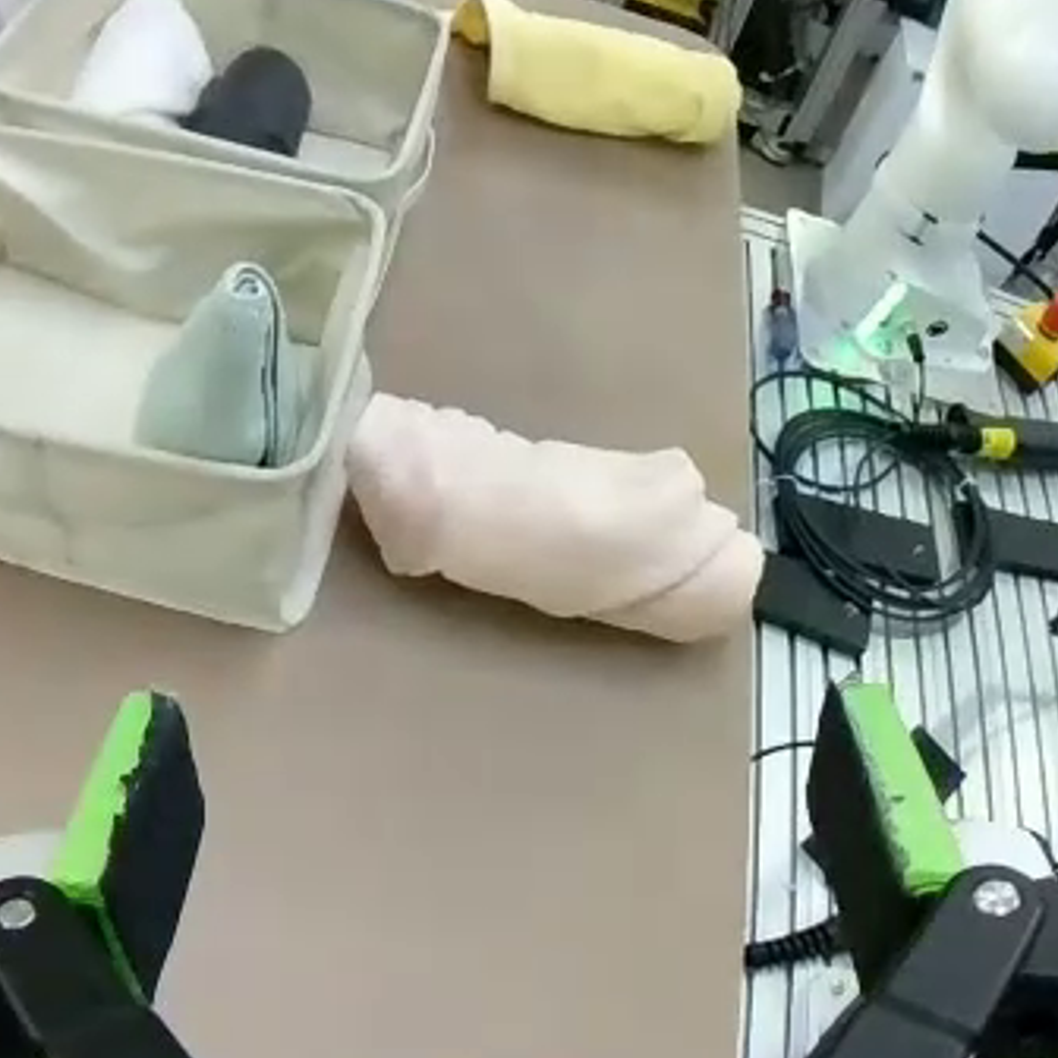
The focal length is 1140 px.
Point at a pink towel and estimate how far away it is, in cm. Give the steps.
Pixel: (546, 530)
Edges: (347, 474), (762, 564)
Apparent size = √((762 - 347)² + (564 - 474)²) = 425 px
Physical size ≈ 23.6 cm
Distance = focal length × physical size / apparent size = 1140 × 23.6 / 425 = 63.3 cm
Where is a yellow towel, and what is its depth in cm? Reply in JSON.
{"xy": [606, 73], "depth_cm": 95.1}
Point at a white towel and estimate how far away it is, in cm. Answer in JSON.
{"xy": [143, 58], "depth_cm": 77.3}
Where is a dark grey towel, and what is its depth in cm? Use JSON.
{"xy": [247, 102], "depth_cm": 77.3}
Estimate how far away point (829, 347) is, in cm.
109.5
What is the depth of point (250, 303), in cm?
47.3
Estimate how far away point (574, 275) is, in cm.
85.7
